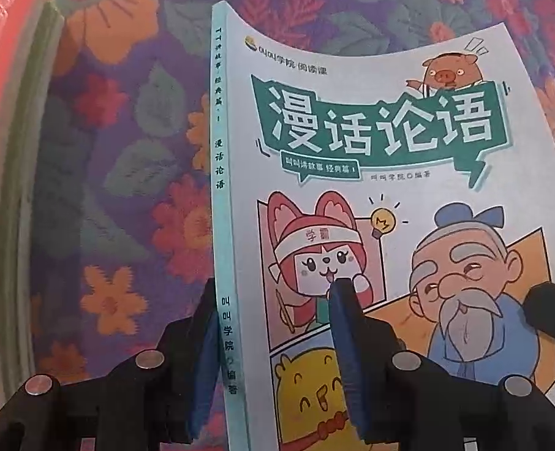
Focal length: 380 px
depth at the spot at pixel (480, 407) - 6.5 cm
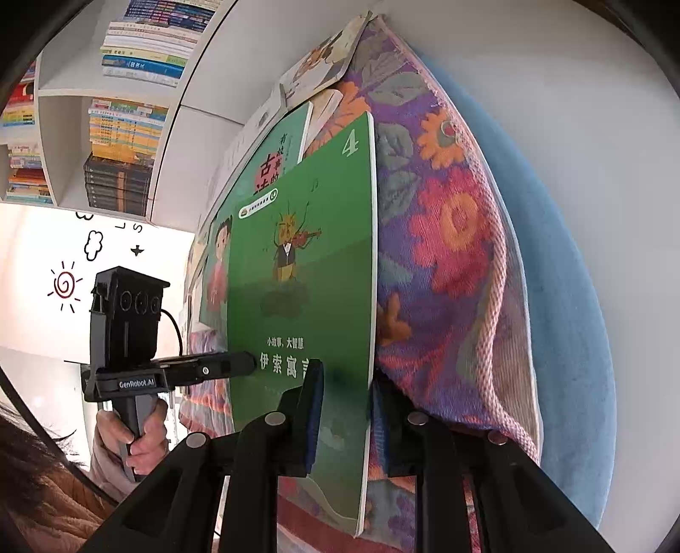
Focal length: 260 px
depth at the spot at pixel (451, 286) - 9.0 cm
